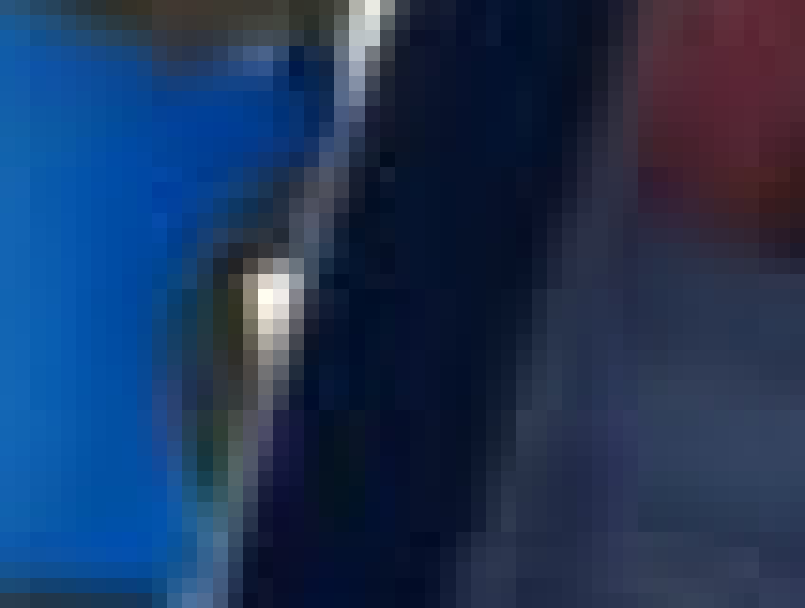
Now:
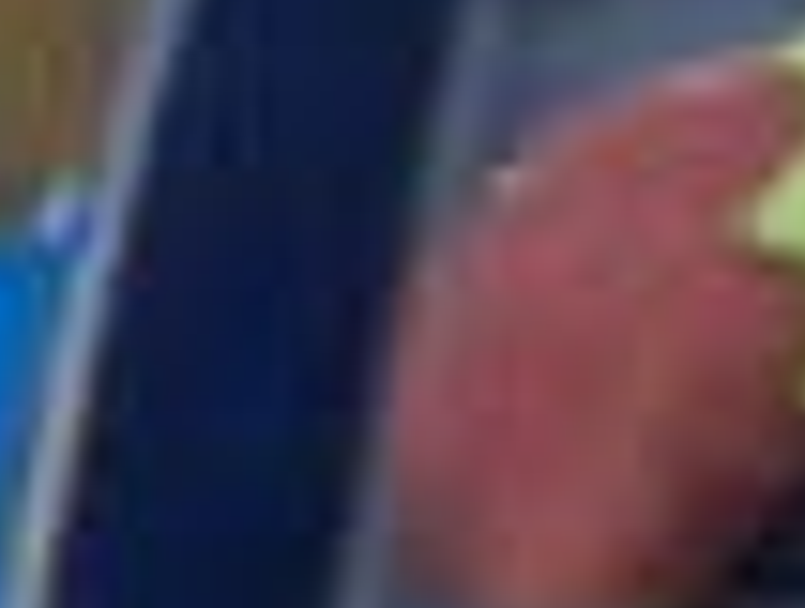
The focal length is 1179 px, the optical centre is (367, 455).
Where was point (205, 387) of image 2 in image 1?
[466, 75]
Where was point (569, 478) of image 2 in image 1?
[775, 117]
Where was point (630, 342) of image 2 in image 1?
out of view
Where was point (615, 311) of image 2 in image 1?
out of view
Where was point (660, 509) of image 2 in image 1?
out of view
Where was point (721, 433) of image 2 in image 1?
out of view
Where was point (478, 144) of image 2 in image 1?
out of view
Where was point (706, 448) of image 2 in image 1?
out of view
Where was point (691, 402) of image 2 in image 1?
out of view
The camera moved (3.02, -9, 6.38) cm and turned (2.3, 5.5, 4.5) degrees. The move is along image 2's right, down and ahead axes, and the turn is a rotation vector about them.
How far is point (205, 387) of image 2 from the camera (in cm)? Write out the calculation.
Match in image 1: (466, 75)
Lens distortion: too large to triangulate
Estimated depth: about 30.9 cm
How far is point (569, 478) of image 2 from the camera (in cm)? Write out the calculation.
Match in image 1: (775, 117)
Lens distortion: too large to triangulate
Estimated depth: about 24.7 cm
